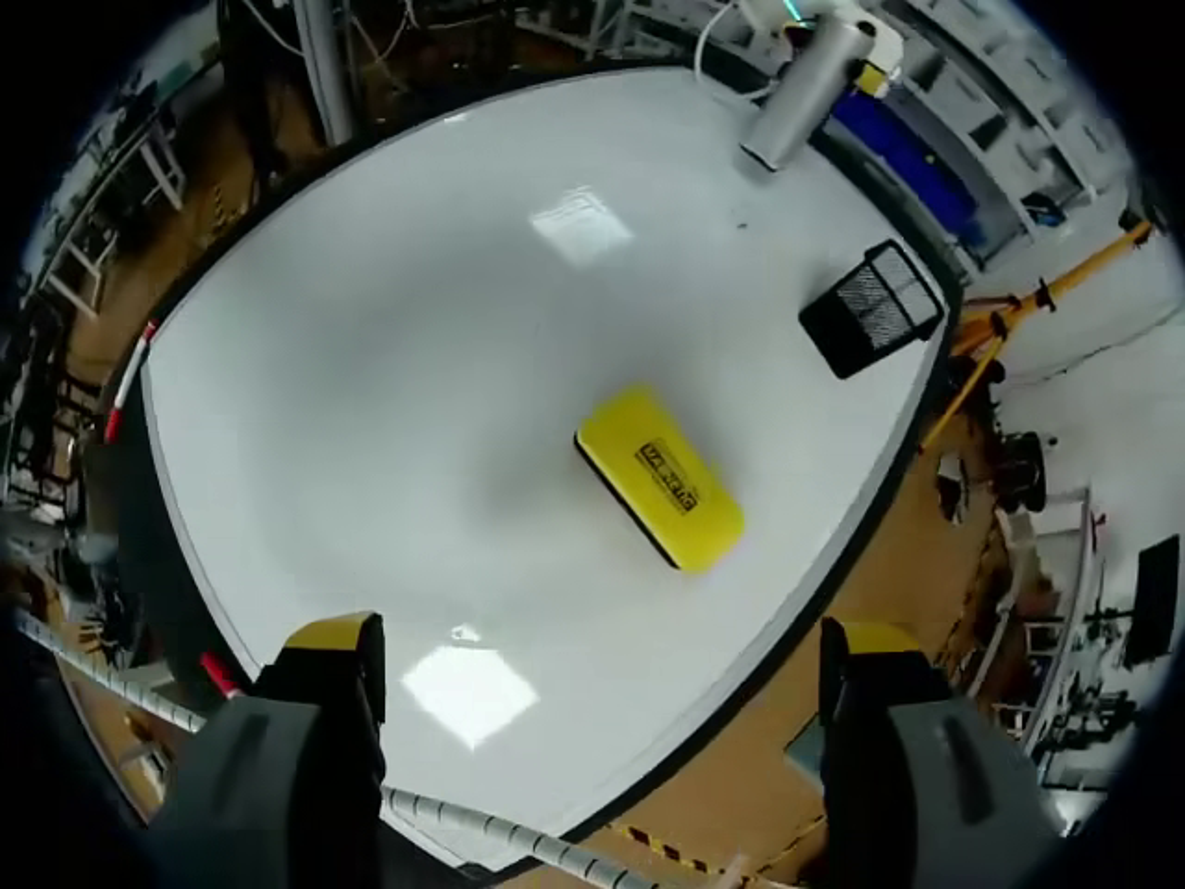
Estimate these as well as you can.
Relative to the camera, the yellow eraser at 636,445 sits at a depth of 8.6in.
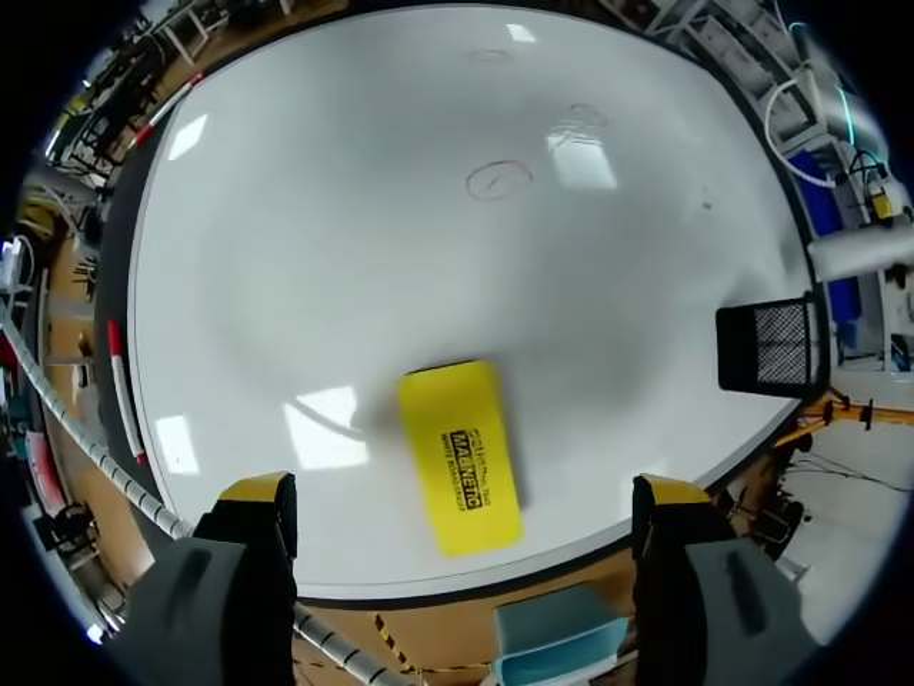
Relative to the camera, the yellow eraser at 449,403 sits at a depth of 5.7in.
